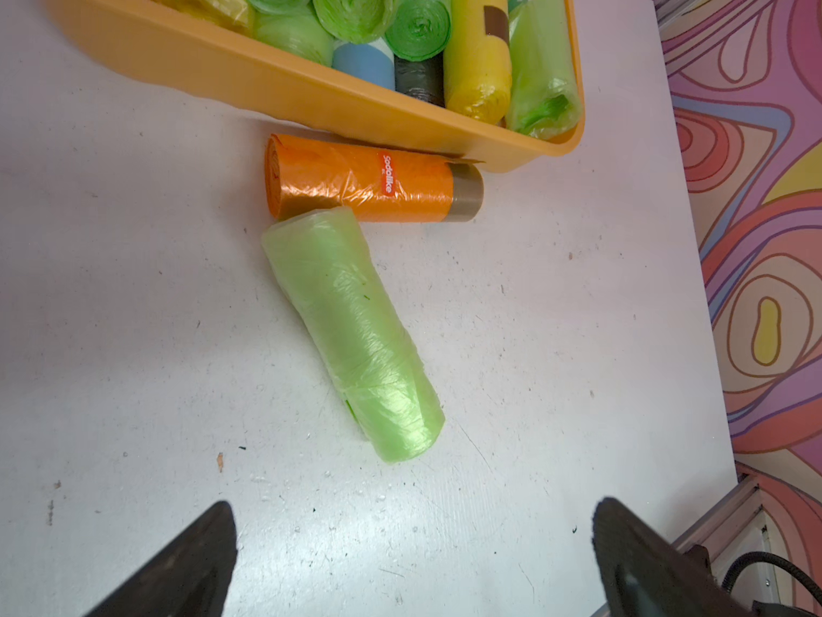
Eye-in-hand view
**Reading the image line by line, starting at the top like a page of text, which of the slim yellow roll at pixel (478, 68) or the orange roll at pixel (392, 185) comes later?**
The orange roll

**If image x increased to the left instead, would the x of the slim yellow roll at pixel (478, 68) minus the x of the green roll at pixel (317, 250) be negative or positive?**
Negative

